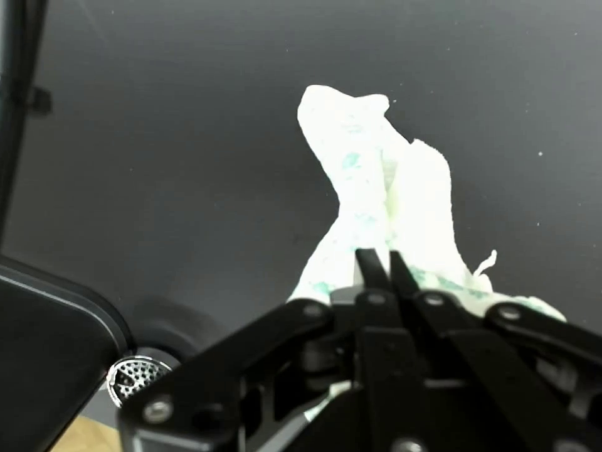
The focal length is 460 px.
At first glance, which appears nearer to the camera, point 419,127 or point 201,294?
point 419,127

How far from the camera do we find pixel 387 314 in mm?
120

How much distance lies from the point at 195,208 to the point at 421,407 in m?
0.374

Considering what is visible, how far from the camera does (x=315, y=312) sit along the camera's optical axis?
0.119 meters

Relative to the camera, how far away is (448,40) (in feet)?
1.125

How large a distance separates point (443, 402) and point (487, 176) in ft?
1.054

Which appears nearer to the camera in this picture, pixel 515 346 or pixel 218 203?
pixel 515 346

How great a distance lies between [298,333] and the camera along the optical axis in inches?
4.33

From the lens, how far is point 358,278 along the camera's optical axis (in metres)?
0.150

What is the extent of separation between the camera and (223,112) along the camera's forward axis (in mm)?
390

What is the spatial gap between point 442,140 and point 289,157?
0.416 ft

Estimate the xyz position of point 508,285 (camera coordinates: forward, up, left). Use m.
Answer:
(0.412, -0.053, -0.185)

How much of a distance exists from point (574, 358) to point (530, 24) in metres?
0.303

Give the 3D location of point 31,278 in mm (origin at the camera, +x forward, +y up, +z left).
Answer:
(486, -56, 286)

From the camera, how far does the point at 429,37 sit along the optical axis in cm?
34.4

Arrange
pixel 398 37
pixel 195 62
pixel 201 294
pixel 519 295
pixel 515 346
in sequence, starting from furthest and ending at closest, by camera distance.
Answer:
pixel 201 294 > pixel 519 295 > pixel 195 62 > pixel 398 37 > pixel 515 346

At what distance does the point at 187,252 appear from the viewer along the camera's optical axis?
0.451m
